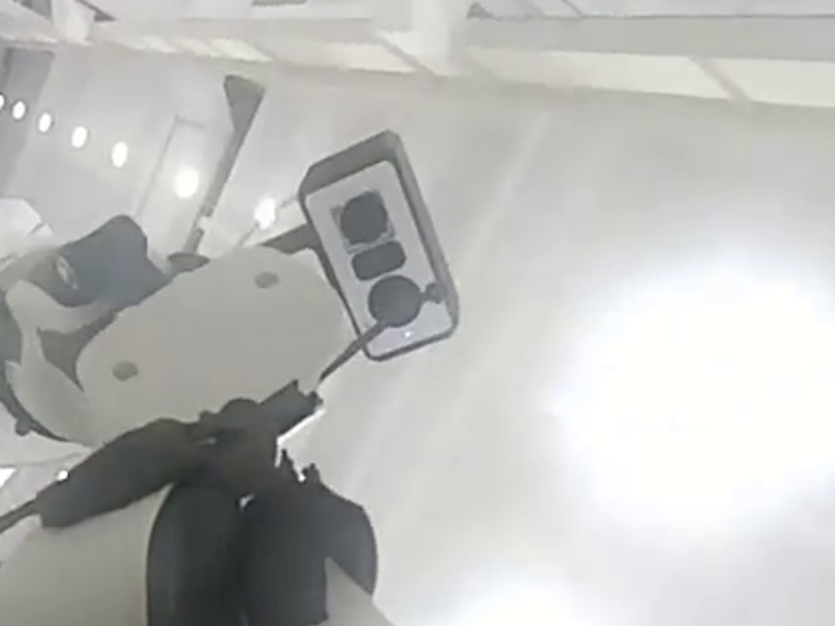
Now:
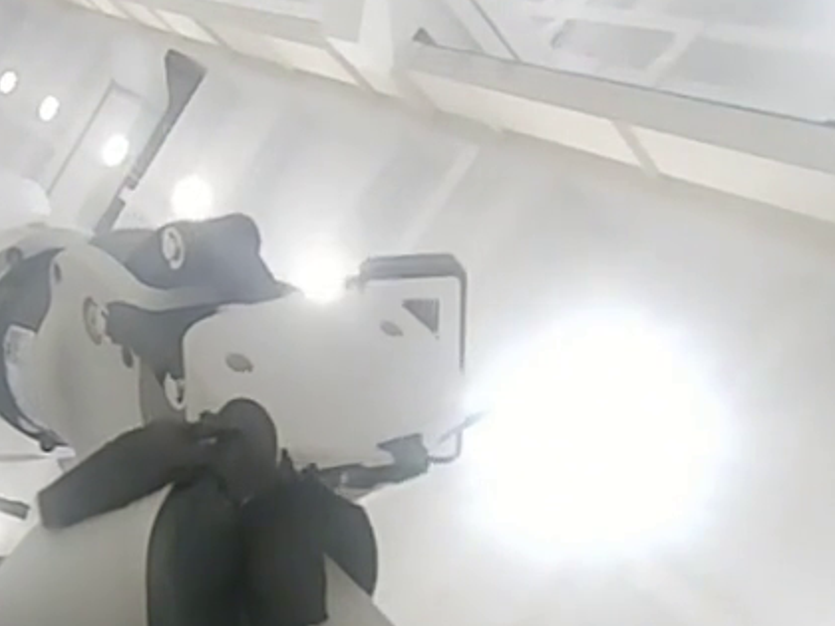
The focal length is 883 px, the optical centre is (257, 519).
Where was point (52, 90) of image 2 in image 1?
[122, 136]
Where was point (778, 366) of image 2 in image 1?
out of view
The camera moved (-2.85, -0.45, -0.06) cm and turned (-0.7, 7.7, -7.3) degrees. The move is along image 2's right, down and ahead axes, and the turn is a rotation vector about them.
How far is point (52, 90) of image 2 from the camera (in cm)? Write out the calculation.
Match in image 1: (122, 136)
Lens distortion: small
Corrected for the turn = (122, 136) rotated by (0.7, -7.7, 7.3) degrees = (49, 91)
Disparity in x = 49 - 52 = -3 px, too small to triangulate
Depth ≈ 654.9 cm
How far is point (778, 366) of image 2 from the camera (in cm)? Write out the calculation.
Match in image 1: out of view, so can't triangulate
Depth ≈ 259.3 cm
